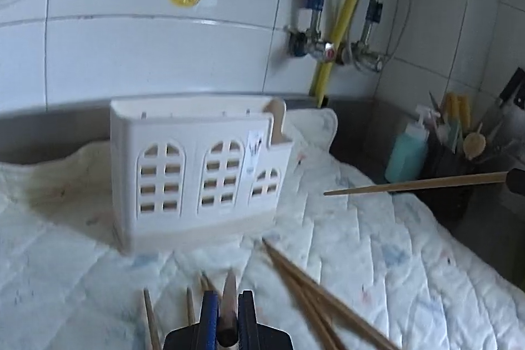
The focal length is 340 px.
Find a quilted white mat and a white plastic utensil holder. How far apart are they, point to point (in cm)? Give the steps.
Quilted white mat: at (4, 255), depth ≈ 29.7 cm
White plastic utensil holder: at (196, 179), depth ≈ 32.2 cm
Gap across the image ≈ 21.5 cm
Depth gap = 32.2 − 29.7 = 2.5 cm
Distance = √(gap across the image² + depth gap²) = √(21.5² + 2.5²) = 21.6 cm
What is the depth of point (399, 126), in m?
0.642
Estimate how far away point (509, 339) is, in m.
0.280
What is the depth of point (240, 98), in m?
0.371
